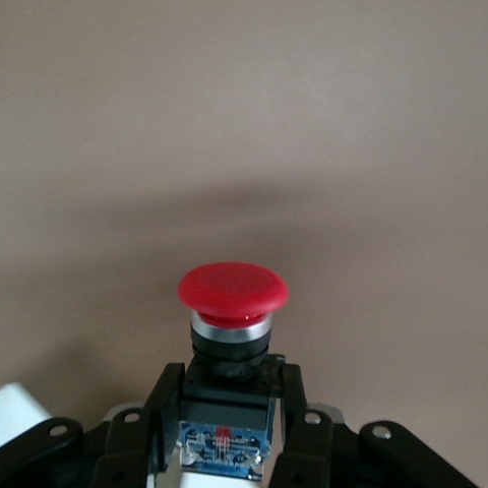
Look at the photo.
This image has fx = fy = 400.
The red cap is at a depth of 131mm.
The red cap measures 37mm across.
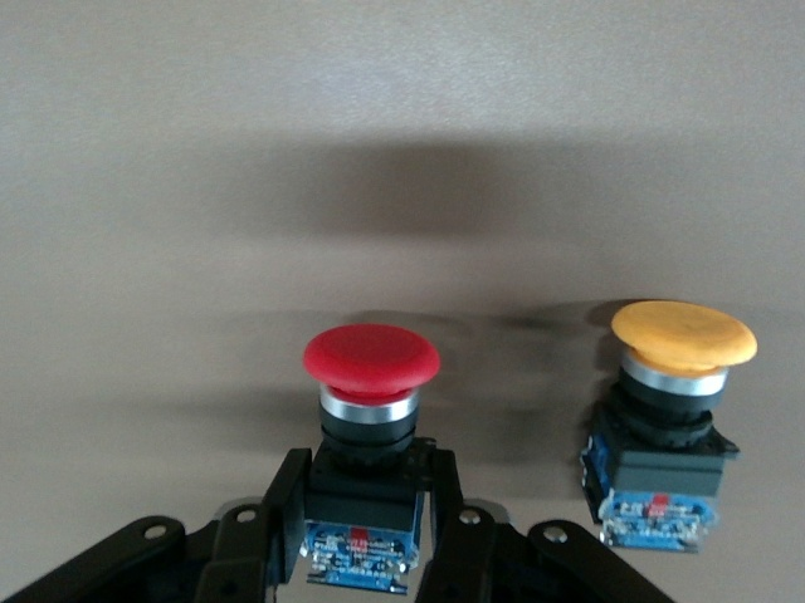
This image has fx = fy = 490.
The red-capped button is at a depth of 135mm.
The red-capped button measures 38mm across.
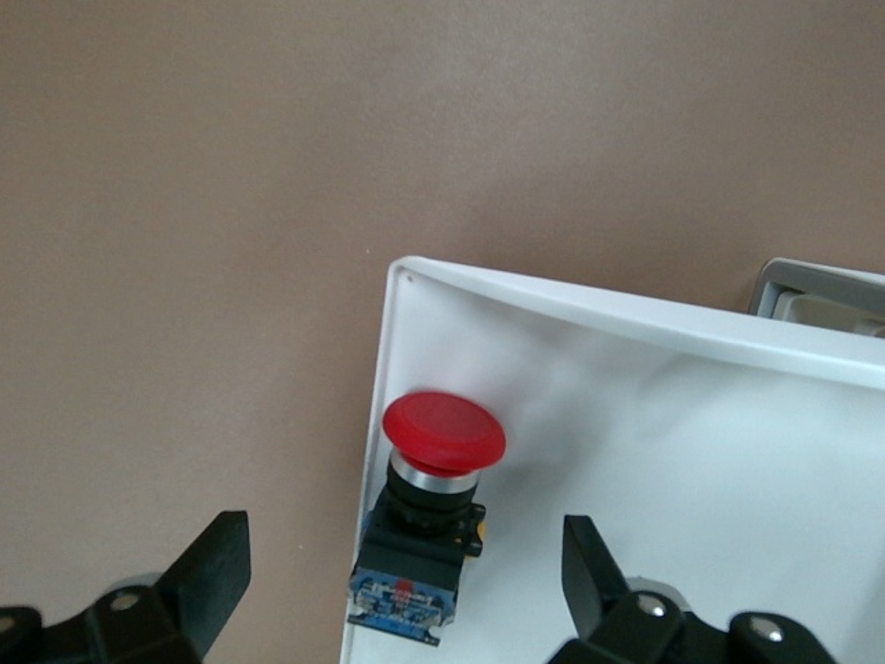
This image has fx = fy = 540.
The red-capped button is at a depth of 158mm.
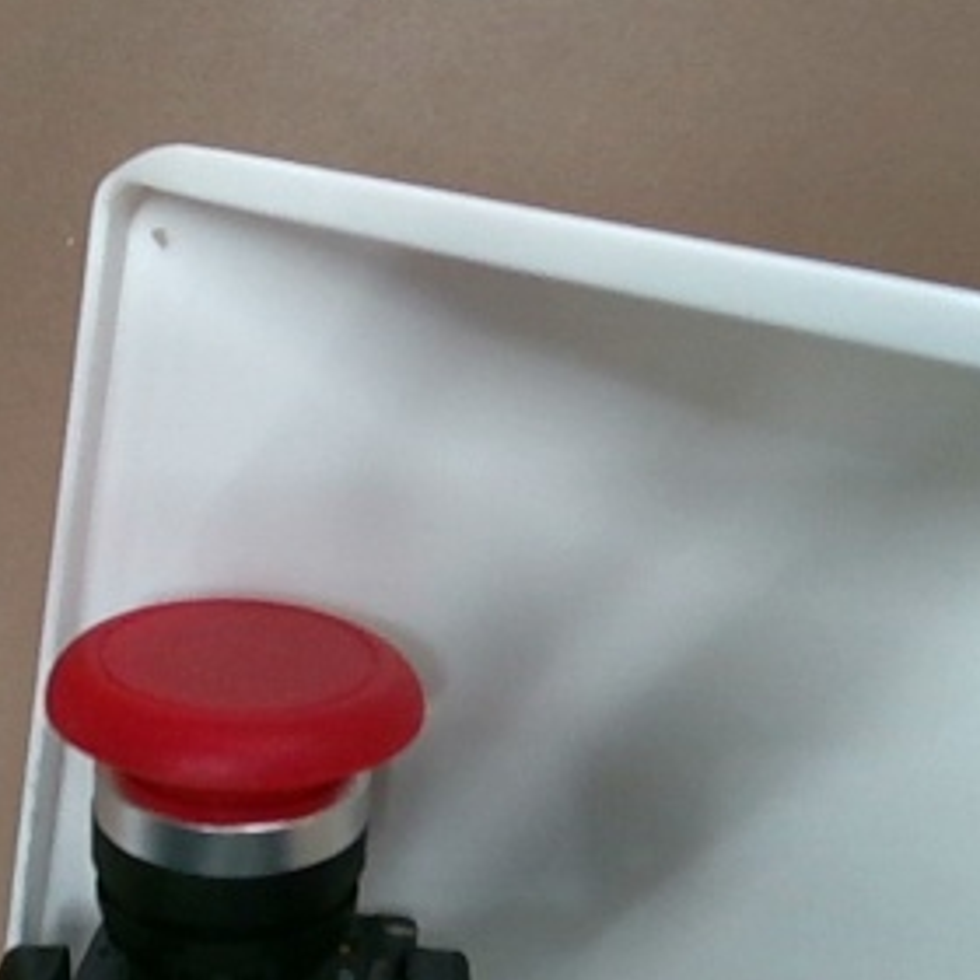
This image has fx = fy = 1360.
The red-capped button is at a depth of 129mm.
